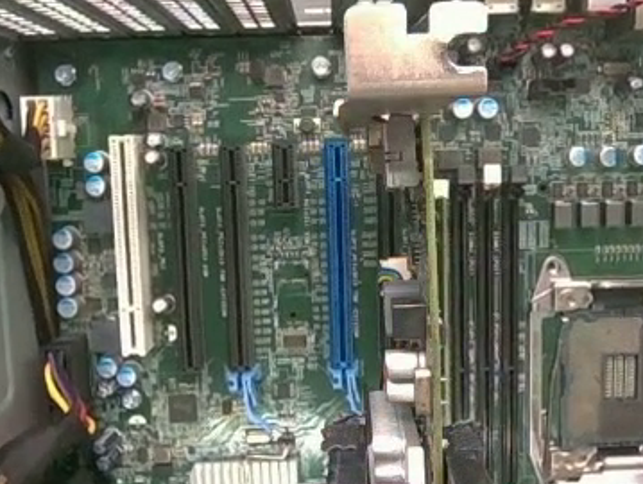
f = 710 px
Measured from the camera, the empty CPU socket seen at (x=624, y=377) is twenty-nine centimetres away.
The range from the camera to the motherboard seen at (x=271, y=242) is twenty-nine centimetres.
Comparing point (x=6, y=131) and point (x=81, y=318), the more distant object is point (x=81, y=318).
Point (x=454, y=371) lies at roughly twenty-nine centimetres from the camera.
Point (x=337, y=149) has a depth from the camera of twenty-eight centimetres.
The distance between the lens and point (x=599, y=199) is twenty-eight centimetres.
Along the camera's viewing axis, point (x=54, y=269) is twenty-nine centimetres out.
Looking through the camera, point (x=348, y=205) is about twenty-eight centimetres away.
